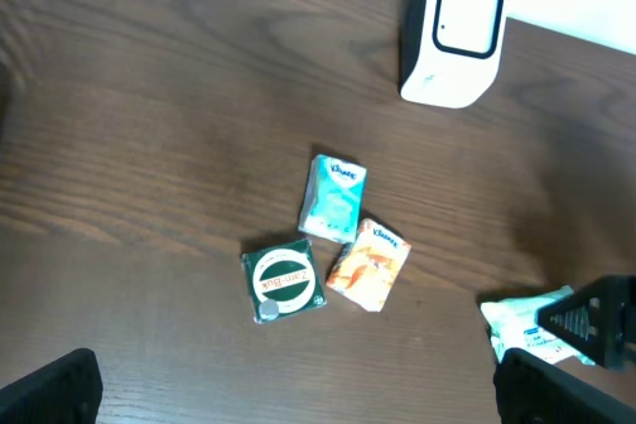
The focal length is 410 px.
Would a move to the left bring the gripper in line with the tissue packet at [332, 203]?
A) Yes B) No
B) No
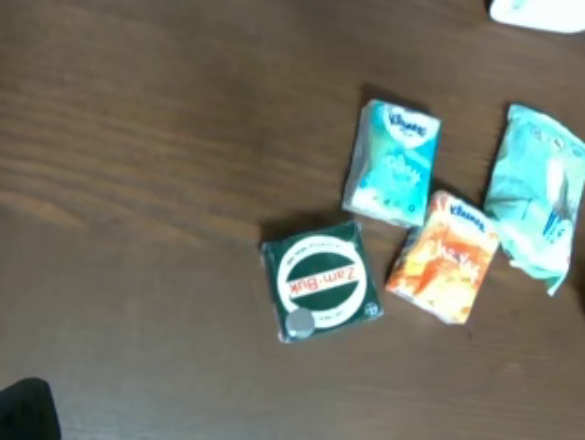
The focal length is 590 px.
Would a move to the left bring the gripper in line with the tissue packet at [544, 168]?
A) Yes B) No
B) No
